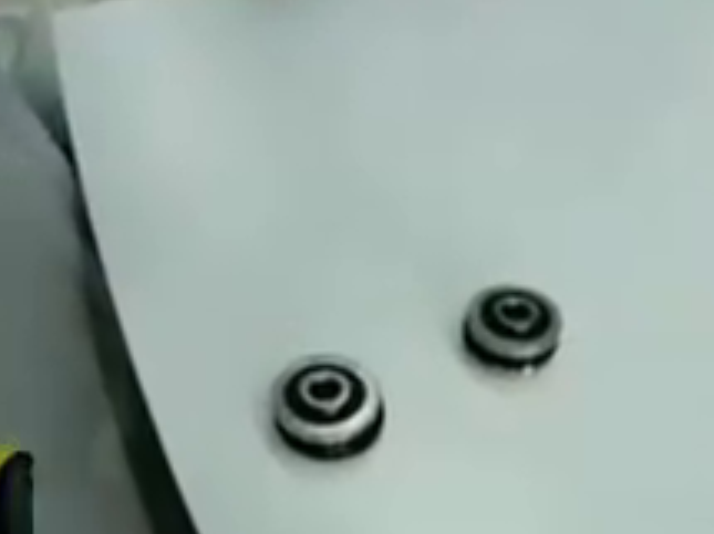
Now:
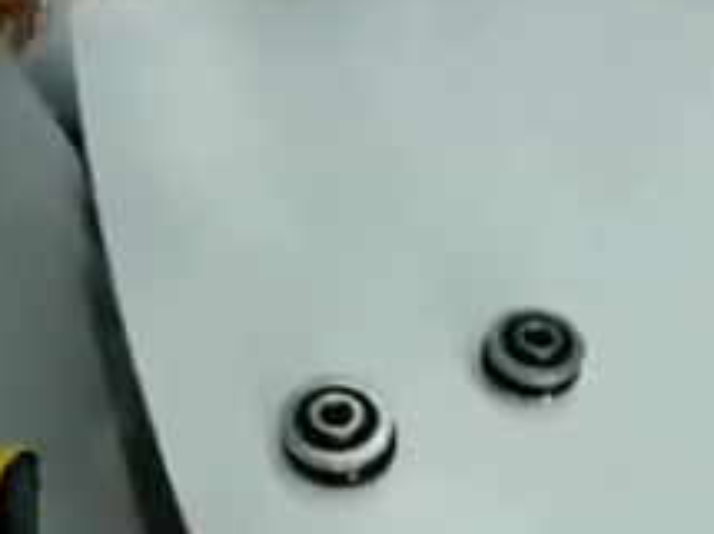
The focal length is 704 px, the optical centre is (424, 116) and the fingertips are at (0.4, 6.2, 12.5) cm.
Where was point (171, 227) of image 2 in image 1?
[158, 222]
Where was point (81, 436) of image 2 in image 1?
[76, 434]
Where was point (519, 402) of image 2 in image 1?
[502, 376]
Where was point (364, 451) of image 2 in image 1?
[352, 424]
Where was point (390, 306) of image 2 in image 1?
[373, 291]
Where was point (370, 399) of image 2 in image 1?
[357, 375]
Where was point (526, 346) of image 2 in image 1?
[504, 320]
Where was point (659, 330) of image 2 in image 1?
[637, 310]
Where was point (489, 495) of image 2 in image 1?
[477, 469]
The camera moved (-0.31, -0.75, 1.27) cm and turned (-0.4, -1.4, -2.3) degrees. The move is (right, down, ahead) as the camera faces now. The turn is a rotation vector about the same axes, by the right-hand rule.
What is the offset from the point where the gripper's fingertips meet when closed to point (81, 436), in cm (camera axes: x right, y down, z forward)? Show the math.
Match in image 1: (76, 434)
Lens distortion: too large to triangulate
Depth ≈ 23.4 cm
Right of the camera ≈ -13.5 cm
Down from the camera ≈ 12.6 cm
From the fingertips = (right, down, depth) - fingertips = (-13.5, 12.6, 23.4) - (0.4, 6.2, 12.5) = (-13.9, 6.4, 10.9) cm
Between the fingers? no
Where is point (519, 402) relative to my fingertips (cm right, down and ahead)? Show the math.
Match in image 1: (502, 376)
Lens distortion: too large to triangulate
Depth ≈ 27.3 cm
Right of the camera ≈ 4.0 cm
Down from the camera ≈ 11.9 cm
From the fingertips = (right, down, depth) - fingertips = (4.0, 11.9, 27.3) - (0.4, 6.2, 12.5) = (3.6, 5.7, 14.8) cm
Between the fingers? no
